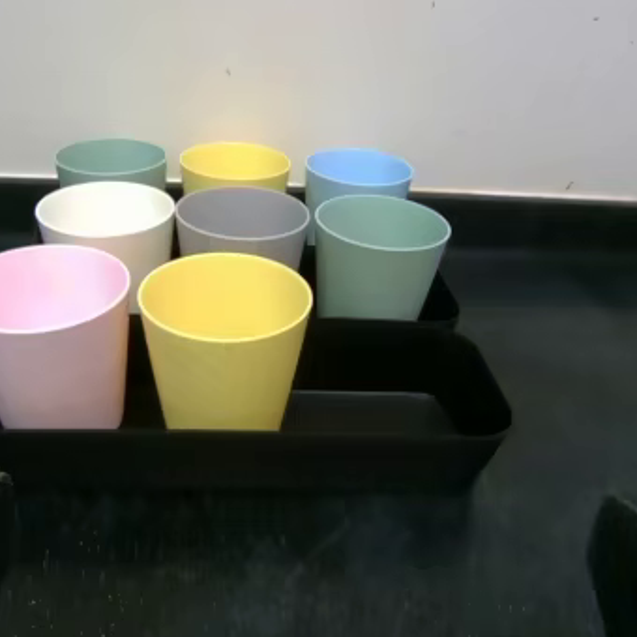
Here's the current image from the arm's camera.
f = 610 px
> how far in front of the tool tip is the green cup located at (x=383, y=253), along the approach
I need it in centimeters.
24.3
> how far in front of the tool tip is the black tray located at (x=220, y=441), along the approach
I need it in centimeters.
14.0
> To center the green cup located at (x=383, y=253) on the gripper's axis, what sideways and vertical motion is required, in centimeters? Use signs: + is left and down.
[-4.4, 3.5]
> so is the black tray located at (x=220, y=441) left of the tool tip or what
yes
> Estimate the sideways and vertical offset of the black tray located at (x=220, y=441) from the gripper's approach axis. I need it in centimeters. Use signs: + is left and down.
[3.1, 8.5]
